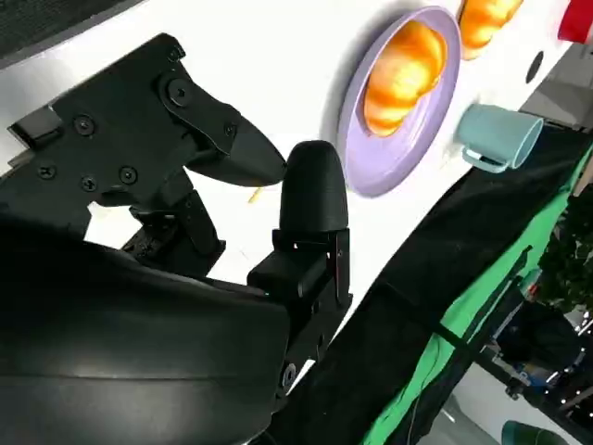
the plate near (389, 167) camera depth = 428 millimetres.
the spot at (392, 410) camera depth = 717 millimetres.
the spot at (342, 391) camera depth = 719 millimetres.
